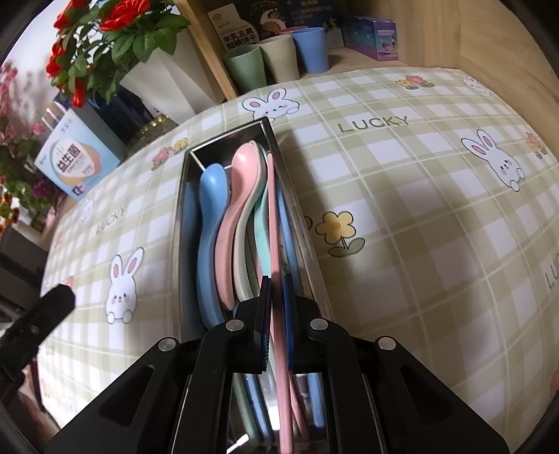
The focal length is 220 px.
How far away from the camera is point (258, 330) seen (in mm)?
77

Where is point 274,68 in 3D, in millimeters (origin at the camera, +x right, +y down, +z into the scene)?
(-3, -318, 334)

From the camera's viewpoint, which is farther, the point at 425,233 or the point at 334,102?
the point at 334,102

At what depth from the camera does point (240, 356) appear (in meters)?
0.066

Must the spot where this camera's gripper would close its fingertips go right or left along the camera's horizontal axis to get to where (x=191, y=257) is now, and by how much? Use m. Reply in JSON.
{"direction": "left", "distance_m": 0.064}

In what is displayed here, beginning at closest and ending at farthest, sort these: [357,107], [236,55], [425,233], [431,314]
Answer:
[431,314]
[425,233]
[357,107]
[236,55]

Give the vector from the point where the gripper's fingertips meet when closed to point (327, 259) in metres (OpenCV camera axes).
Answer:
(0.036, -0.017, 0.023)

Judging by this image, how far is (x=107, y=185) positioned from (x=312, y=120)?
43.1 cm

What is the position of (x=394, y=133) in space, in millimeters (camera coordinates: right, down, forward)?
(130, -108, 193)

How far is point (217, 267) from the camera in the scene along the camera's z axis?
0.147 metres

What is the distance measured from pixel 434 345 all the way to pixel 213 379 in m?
0.134

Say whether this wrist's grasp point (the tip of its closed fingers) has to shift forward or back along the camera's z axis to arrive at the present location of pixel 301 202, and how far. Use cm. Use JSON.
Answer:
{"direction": "forward", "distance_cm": 5.4}

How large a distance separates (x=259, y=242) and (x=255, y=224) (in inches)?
0.64

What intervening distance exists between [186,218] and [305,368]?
14.4 cm

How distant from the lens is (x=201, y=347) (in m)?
0.064

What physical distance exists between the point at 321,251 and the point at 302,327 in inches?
3.33

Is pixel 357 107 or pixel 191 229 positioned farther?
pixel 357 107

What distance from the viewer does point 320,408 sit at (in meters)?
0.096

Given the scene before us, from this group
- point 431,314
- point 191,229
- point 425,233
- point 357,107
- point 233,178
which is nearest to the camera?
point 431,314

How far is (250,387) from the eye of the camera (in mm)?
118

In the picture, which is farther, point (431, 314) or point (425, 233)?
point (425, 233)

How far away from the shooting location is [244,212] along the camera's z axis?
16.4cm

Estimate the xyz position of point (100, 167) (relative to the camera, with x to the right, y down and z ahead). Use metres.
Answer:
(-0.490, -0.180, 0.436)

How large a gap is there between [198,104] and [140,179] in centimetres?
17.8

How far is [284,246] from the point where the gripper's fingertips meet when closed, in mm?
29

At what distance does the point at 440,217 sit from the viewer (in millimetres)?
136

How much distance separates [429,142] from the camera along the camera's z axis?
174mm
